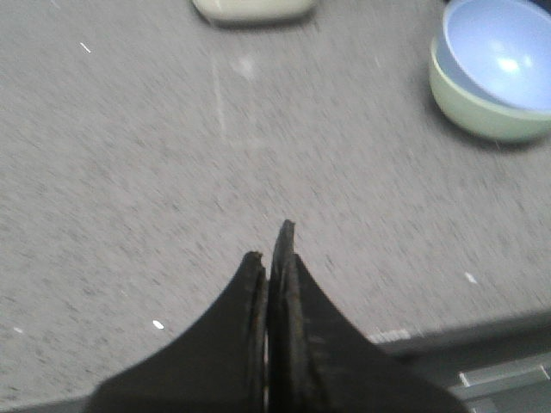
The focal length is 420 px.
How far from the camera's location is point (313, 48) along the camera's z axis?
485 millimetres

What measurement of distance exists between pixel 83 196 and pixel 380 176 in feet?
0.815

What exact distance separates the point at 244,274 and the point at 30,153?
334 millimetres

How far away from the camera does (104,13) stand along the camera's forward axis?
0.512m

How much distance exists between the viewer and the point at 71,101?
412 mm

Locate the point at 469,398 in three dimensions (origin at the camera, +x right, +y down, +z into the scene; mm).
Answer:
(117, 128, 258)

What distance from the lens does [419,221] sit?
0.341 meters

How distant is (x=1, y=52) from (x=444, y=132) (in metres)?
0.468

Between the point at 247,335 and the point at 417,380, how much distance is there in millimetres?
29

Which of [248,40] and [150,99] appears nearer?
[150,99]

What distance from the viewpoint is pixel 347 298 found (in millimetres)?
296

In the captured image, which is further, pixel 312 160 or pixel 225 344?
pixel 312 160

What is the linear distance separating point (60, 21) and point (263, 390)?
0.541 meters

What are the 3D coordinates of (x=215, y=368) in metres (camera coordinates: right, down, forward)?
(-0.009, 0.027, 0.064)

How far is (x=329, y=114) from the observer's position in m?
0.417

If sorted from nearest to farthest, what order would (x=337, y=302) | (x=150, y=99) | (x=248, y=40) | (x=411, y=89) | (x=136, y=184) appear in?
(x=337, y=302) → (x=136, y=184) → (x=150, y=99) → (x=411, y=89) → (x=248, y=40)

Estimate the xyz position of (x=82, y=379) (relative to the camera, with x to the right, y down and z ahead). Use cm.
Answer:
(-11.6, 11.5, 25.6)

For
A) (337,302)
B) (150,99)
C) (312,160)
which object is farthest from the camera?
(150,99)

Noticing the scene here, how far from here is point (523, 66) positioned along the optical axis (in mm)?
429

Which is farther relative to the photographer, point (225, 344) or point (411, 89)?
point (411, 89)

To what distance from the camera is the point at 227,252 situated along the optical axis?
1.032ft

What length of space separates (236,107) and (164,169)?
100 mm

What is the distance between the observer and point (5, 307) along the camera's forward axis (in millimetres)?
280
